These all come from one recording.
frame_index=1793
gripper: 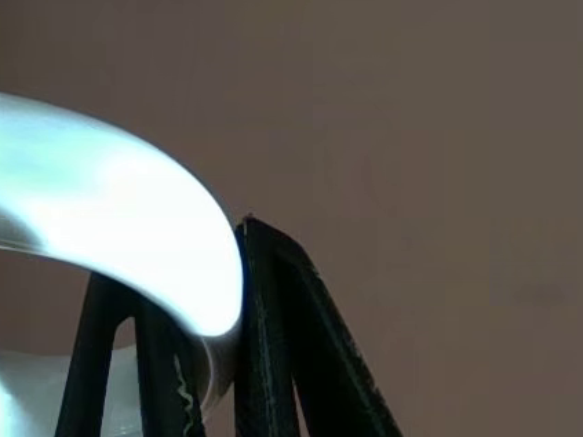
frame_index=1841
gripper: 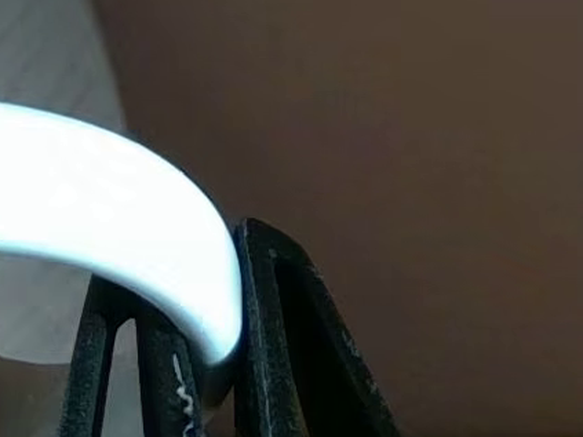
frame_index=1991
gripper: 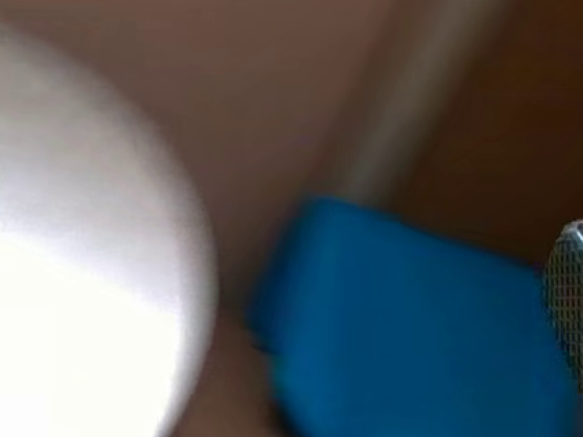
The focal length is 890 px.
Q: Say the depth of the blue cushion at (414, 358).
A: That's 80.4 centimetres.
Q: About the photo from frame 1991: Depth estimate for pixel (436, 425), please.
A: Around 78.8 centimetres.
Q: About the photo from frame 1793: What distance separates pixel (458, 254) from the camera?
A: 47.8 centimetres from the camera.
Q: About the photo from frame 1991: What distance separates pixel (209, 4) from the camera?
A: Pixel (209, 4) sits about 78.7 centimetres away.
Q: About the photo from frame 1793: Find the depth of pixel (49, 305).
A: About 61.0 centimetres.
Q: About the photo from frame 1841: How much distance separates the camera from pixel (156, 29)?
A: Estimated at 51.8 centimetres.
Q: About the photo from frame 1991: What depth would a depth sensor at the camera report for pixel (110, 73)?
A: Roughly 81.6 centimetres.
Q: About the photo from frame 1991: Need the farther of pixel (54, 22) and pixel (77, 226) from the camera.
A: Pixel (54, 22) is the more distant one.
